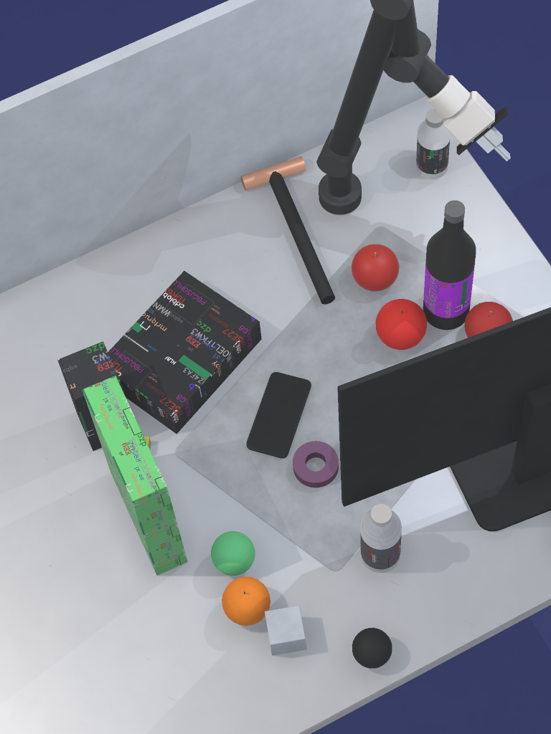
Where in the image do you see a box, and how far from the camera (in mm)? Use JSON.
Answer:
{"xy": [182, 350], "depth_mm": 2580}

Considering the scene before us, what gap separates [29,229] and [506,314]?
77.5cm

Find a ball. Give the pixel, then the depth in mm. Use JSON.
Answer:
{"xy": [371, 648], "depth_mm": 2342}

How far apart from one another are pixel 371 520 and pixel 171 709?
15.96 inches

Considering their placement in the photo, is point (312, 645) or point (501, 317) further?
point (501, 317)

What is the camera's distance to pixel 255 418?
258.5 cm

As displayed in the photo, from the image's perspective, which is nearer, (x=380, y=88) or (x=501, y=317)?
(x=501, y=317)

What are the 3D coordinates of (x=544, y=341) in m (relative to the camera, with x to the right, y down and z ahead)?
(0.357, -0.034, 2.153)

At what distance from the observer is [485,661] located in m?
3.153

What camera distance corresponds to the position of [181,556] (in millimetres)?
2450

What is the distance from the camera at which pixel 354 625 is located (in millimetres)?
2419

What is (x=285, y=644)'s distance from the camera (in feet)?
7.770

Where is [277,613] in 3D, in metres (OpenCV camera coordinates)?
(0.003, 0.361, 2.379)

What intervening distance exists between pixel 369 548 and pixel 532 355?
0.407 metres

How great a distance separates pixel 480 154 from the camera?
3705mm

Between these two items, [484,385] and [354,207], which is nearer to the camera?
[484,385]

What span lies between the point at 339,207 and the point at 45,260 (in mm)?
500

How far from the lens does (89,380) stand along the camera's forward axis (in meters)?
2.424

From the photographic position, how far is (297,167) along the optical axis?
109.34 inches
